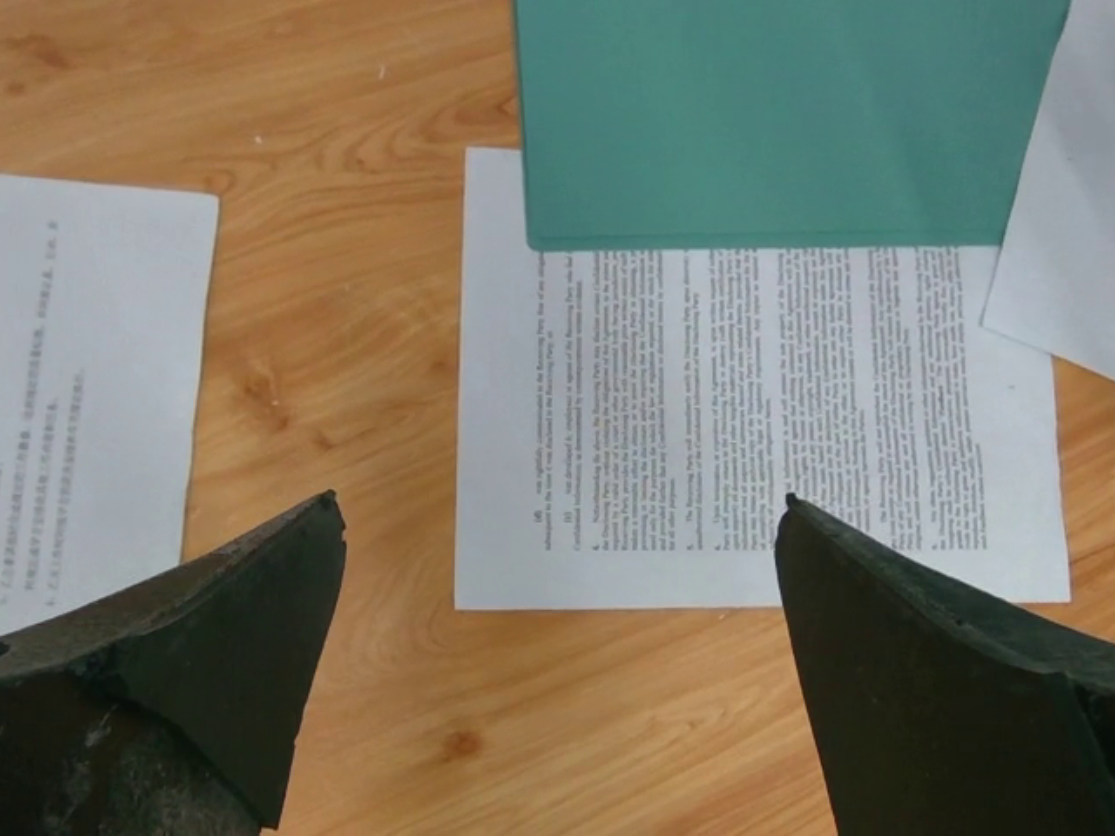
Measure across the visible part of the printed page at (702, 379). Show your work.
Physical size ≈ 29.2 cm
Edge pixels: (462, 379), (1051, 379)
Size in pixels = 1051 - 462 = 589 px
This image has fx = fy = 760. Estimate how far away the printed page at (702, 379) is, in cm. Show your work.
Depth = focal length × physical size / size in pixels = 760 × 29.2 / 589 = 37.7 cm
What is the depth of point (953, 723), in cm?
8.3
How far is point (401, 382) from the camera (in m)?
0.33
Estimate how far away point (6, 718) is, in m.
0.06
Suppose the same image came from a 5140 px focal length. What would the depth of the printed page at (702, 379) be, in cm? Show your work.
Depth = focal length × physical size / size in pixels = 5140 × 29.2 / 589 = 254.8 cm
